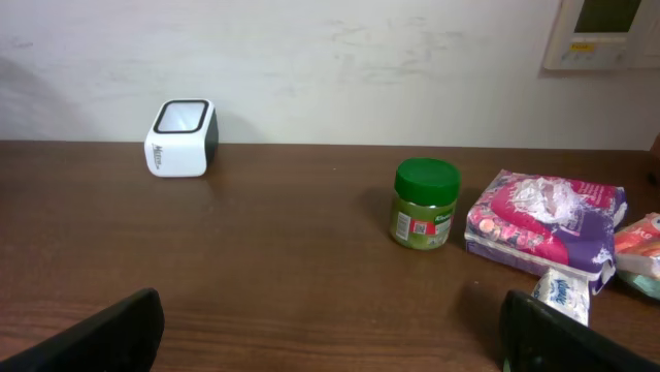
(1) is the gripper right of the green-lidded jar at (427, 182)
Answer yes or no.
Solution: no
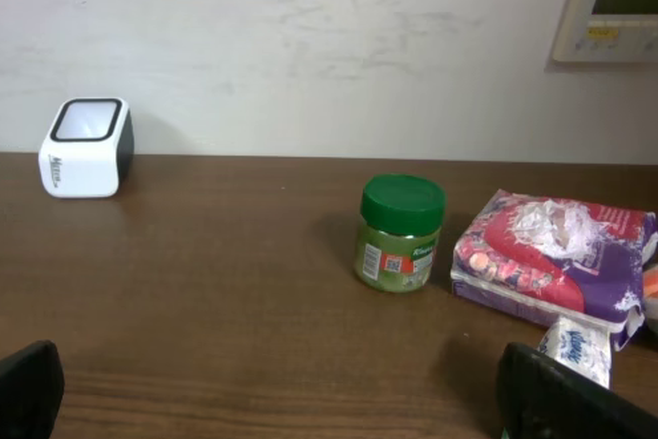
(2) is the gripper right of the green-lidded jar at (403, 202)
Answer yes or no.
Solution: no
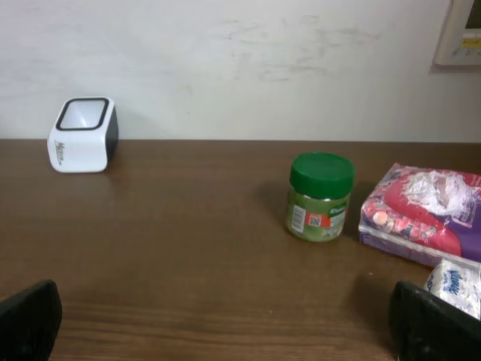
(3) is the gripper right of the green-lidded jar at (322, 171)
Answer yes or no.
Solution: no
